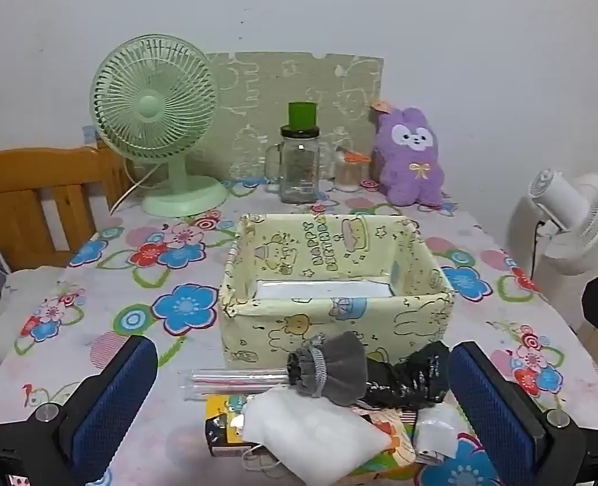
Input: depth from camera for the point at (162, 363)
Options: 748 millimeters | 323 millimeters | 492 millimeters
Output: 323 millimeters
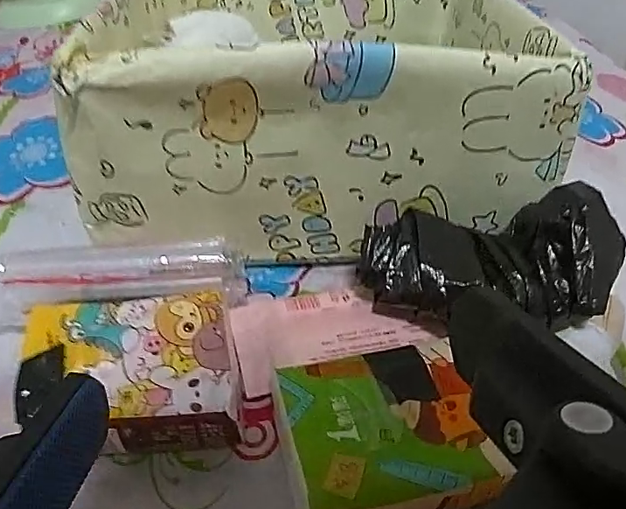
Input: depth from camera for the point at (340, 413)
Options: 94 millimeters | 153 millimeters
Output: 153 millimeters
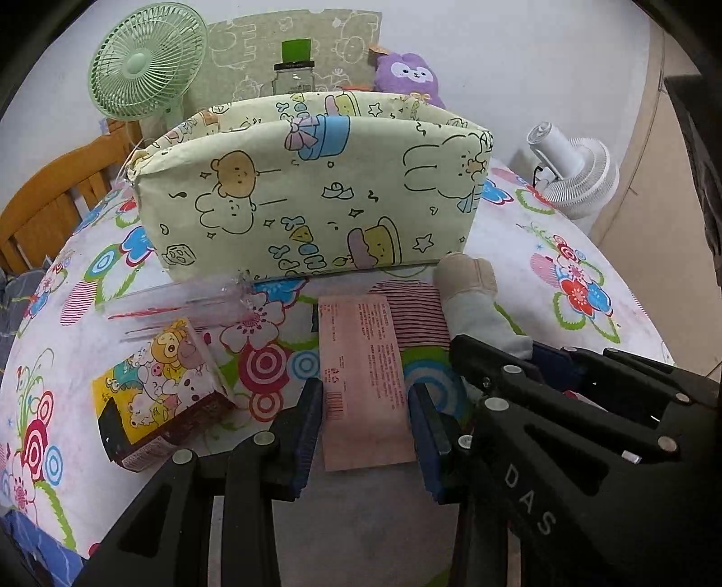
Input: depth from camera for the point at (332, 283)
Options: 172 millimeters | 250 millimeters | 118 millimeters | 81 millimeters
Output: 172 millimeters
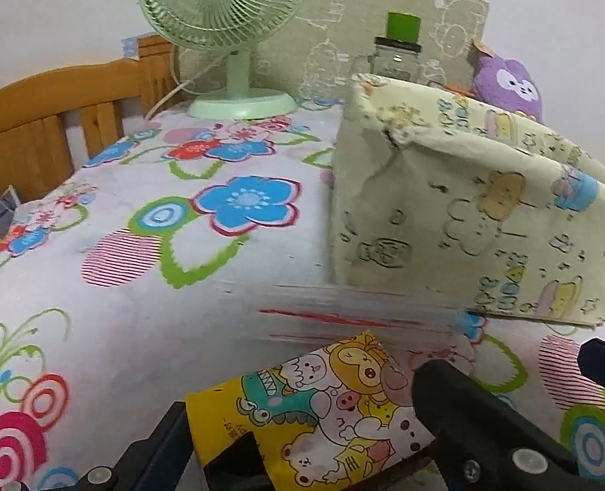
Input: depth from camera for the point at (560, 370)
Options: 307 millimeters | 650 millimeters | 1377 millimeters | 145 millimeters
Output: 145 millimeters
